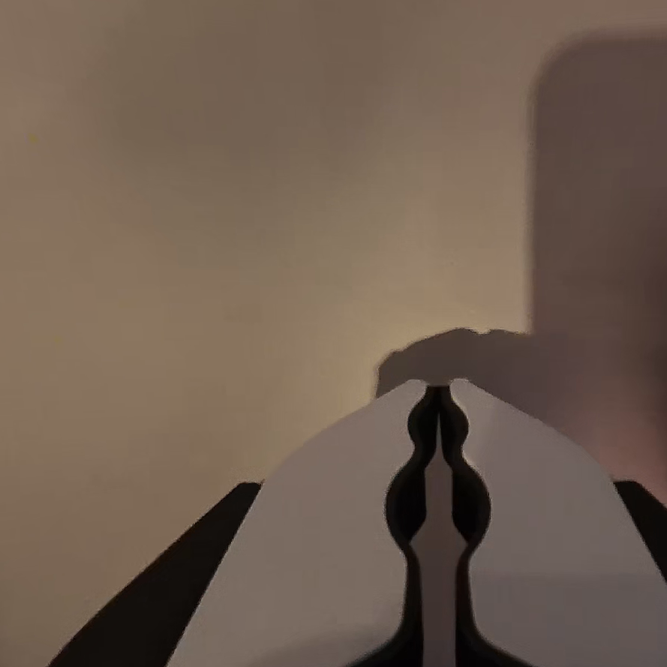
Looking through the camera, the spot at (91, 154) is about 0.19 m away.
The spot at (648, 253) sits 0.15 m from the camera.
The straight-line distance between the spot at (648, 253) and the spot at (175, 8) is 0.14 m.
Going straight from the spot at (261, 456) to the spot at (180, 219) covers 0.07 m.
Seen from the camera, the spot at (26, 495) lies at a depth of 0.21 m.
